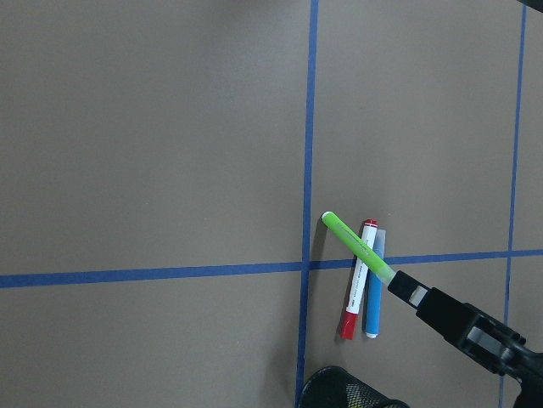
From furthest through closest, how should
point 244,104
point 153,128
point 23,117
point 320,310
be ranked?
point 320,310
point 244,104
point 153,128
point 23,117

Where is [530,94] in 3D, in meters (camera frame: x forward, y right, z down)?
(0.640, 0.423, -0.181)

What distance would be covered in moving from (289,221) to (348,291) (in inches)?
4.78

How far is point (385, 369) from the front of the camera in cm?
51.0

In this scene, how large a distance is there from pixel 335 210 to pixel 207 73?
20.7 cm

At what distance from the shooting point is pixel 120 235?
0.348 metres

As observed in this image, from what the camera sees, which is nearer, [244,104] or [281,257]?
[244,104]

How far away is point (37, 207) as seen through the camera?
12.45 inches

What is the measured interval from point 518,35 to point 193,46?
1.764 feet

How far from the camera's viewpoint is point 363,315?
0.488m

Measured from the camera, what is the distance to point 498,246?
24.24 inches

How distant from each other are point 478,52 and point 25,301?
0.637 metres

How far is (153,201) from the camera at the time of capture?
360mm

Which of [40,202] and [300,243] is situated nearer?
[40,202]

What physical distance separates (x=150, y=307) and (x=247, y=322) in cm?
10.3

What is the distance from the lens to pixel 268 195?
1.367 ft

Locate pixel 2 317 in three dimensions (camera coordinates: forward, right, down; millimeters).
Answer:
(308, -212, 88)

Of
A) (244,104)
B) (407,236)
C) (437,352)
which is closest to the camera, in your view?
(244,104)

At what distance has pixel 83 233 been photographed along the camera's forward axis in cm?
33.3

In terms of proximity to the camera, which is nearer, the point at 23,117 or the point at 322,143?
the point at 23,117

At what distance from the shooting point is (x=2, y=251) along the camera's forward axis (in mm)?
306

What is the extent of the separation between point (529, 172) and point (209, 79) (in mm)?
558

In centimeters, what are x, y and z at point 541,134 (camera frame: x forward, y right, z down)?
(66.1, 45.6, -11.9)
